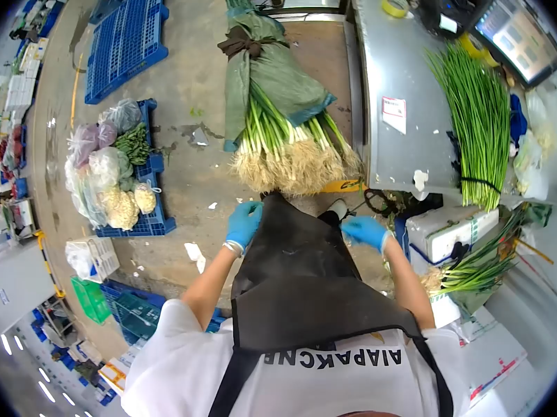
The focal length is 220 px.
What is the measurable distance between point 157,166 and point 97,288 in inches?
67.88

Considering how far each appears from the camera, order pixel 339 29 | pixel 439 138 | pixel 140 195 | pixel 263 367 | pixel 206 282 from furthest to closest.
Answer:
pixel 140 195
pixel 339 29
pixel 439 138
pixel 206 282
pixel 263 367

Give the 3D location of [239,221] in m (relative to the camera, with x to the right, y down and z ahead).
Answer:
(-0.091, 0.030, 0.499)

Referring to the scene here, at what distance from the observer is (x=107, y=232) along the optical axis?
5.005 ft

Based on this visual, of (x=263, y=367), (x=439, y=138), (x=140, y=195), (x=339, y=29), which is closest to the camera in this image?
(x=263, y=367)

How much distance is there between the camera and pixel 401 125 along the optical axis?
0.482 m

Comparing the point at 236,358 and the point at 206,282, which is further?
the point at 206,282

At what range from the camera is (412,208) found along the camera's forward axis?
1.228 m

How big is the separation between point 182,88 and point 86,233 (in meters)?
2.156

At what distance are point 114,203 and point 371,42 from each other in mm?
1726

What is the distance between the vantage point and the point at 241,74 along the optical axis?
1.717 feet

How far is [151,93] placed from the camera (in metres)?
1.312

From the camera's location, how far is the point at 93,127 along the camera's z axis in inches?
40.67

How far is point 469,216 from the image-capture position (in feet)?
2.216

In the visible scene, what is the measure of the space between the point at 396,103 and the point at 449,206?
2.334ft

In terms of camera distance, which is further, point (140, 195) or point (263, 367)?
point (140, 195)

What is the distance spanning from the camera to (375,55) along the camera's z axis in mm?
436

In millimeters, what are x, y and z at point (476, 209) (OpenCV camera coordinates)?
(915, 8, 670)

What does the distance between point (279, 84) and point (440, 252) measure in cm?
87.1

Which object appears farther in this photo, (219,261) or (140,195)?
(140,195)

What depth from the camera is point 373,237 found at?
471mm

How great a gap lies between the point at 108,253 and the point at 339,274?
7.627 feet

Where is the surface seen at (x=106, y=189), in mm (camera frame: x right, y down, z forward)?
(-1176, -126, 1110)
